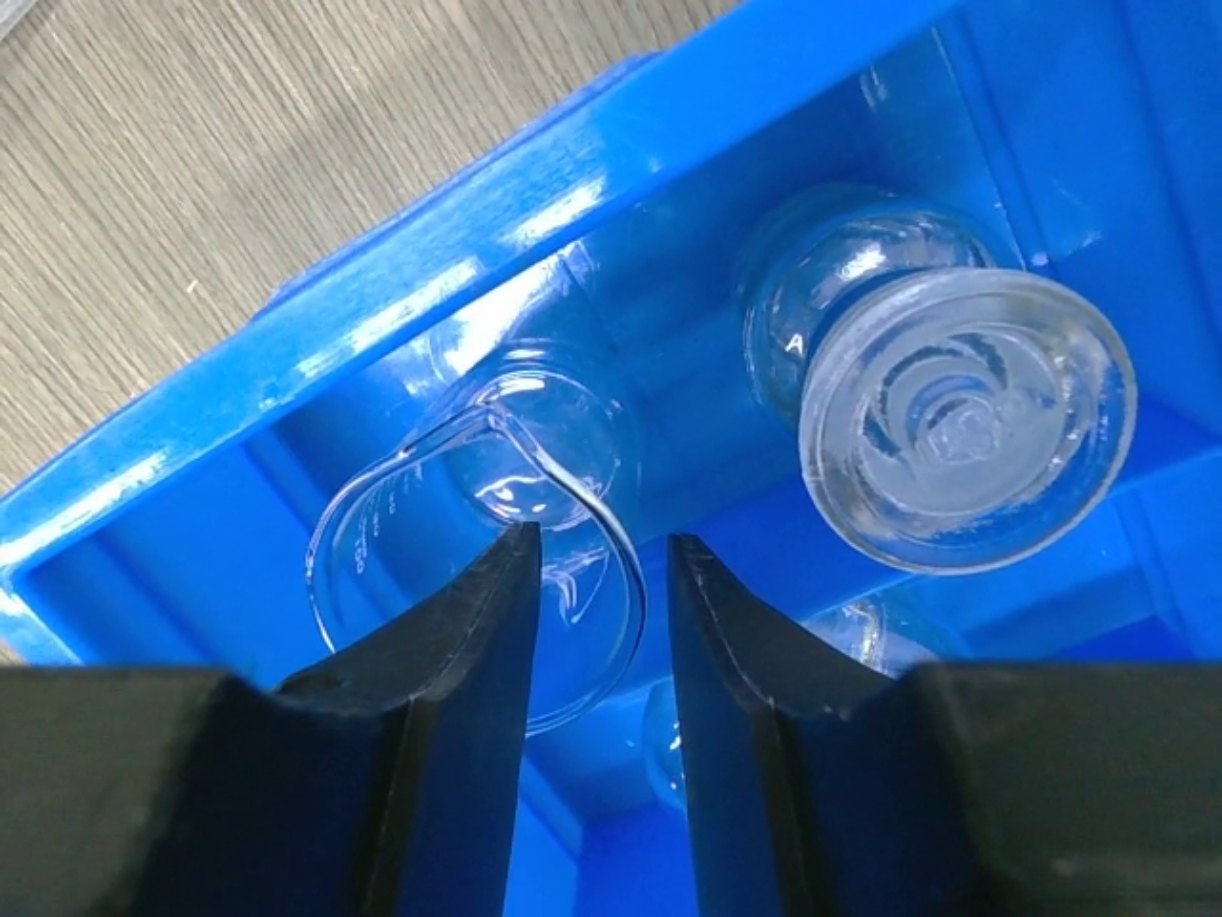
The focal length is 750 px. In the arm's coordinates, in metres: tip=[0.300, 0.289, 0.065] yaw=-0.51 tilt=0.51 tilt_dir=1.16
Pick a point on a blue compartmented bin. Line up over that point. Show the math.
Blue compartmented bin: at (1054, 119)
Where the gripper would land: (610, 485)
Error right in the picture ~ 0.072 m
Error up in the picture ~ 0.079 m
Picture right, in the arm's axes = (cos(yaw), sin(yaw)) = (cos(-0.51), sin(-0.51)) = (0.873, -0.488)
Picture up, in the arm's axes = (-sin(yaw), cos(yaw)) = (0.488, 0.873)
Move = error right * picture right + error up * picture up = 0.072 * (0.873, -0.488) + 0.079 * (0.488, 0.873) = (0.101, 0.034) m
Goal = tip + move = (0.300, 0.289) + (0.101, 0.034) = (0.401, 0.323) m
Length of the move = sqrt(0.101**2 + 0.034**2) = 0.107 m
Lined up before the move (within 0.02 m)? 0.107 >= 0.02, so no
